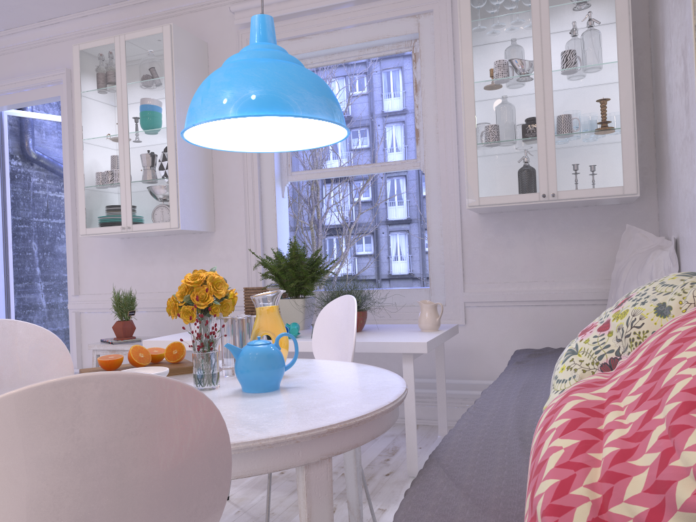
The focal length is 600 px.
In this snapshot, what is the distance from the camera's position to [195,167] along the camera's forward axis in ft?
13.1

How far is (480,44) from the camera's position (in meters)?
3.13

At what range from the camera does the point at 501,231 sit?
3.48 m

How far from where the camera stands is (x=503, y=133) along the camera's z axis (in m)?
3.09

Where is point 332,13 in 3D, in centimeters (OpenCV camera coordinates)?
(-10, -157, 383)

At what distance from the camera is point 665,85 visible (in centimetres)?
277

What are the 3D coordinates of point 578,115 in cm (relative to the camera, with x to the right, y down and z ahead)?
(113, -72, 296)

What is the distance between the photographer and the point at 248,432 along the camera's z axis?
123 centimetres

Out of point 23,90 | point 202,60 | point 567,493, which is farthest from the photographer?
point 23,90

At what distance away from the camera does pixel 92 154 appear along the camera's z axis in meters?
4.04

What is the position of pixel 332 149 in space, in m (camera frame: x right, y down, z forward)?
(-0.11, -0.74, 4.01)

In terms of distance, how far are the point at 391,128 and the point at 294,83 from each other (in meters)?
2.10

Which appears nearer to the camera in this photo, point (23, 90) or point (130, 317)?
point (130, 317)

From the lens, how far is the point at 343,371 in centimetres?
190

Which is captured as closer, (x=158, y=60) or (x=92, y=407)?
(x=92, y=407)

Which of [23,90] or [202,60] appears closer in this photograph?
[202,60]

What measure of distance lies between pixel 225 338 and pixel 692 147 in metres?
1.80

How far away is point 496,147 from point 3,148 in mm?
4301

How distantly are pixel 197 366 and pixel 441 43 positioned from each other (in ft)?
8.75

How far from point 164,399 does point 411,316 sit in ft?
9.63

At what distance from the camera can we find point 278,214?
13.3 feet

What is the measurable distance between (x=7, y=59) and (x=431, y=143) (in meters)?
3.57

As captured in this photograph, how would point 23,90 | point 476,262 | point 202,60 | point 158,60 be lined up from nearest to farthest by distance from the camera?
point 476,262
point 158,60
point 202,60
point 23,90
